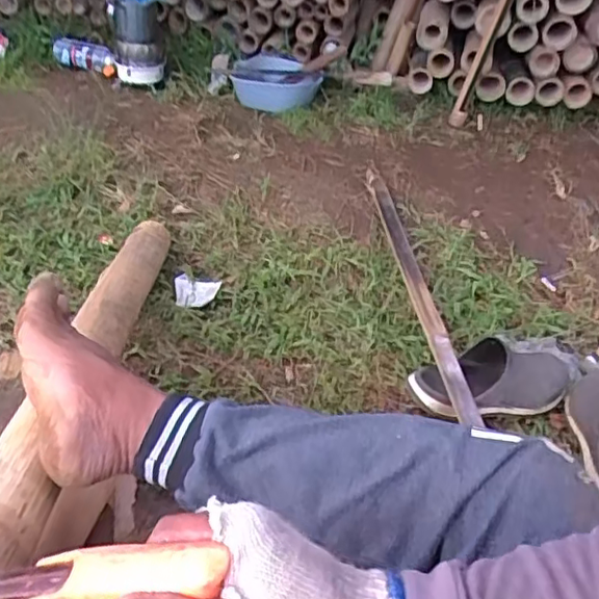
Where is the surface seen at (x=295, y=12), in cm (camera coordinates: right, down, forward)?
(-1.0, -75.9, 165.6)

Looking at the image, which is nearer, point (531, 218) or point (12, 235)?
point (12, 235)

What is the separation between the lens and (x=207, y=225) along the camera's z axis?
1172 millimetres

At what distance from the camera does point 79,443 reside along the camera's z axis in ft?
1.753

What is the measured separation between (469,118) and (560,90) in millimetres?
239

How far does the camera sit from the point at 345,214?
1.236 metres

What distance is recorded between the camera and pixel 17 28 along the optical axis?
5.976ft

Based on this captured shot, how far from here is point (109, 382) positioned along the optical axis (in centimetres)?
56.8

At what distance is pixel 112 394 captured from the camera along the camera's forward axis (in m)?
0.563

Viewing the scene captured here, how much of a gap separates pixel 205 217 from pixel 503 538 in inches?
34.19

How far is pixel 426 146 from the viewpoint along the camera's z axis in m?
1.507

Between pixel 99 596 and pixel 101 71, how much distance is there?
5.387ft

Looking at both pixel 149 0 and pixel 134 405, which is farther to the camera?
pixel 149 0

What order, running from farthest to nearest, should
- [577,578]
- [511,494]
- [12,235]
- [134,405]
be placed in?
[12,235] > [134,405] > [511,494] > [577,578]

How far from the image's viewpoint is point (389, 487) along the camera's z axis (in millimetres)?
493

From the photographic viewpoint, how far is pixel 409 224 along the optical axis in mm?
1241

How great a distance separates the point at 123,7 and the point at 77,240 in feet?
2.360

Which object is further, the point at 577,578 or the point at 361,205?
the point at 361,205

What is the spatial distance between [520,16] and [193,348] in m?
1.147

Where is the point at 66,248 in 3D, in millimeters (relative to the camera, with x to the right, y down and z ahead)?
(-416, -92, 1112)

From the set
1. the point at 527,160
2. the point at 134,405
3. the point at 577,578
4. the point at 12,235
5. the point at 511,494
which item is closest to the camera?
the point at 577,578

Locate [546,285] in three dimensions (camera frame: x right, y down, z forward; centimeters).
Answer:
(47.1, -2.7, 119.2)

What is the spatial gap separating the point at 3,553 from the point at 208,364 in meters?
0.461
